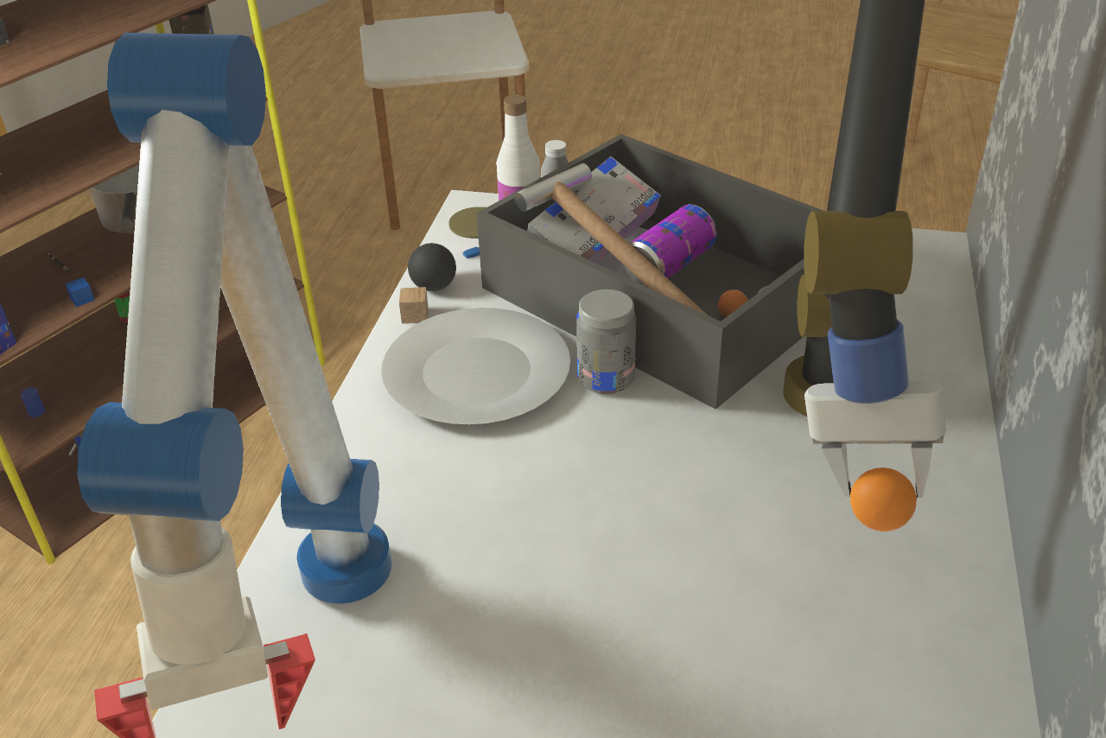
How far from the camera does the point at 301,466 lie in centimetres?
101.2

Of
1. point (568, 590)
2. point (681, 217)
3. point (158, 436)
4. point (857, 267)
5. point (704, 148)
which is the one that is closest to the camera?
point (158, 436)

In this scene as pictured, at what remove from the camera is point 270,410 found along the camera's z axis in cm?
96.2

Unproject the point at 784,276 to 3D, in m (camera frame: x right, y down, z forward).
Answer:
(0.279, -0.112, 1.354)

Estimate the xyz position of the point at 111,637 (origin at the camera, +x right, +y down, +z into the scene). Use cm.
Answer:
(-82.7, 50.2, 209.5)

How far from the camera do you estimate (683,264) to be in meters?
1.450

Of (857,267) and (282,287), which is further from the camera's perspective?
(857,267)

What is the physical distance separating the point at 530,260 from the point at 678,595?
52.2cm

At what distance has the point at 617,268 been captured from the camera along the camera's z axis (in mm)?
1580

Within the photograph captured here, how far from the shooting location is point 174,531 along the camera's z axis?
707mm

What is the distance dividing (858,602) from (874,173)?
17.03 inches

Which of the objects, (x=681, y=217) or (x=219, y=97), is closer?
(x=219, y=97)

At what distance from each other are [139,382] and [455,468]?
614 millimetres

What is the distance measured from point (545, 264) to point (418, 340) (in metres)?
0.191

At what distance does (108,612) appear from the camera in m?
2.142

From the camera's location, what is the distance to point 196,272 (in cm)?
70.3

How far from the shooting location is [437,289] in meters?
1.542

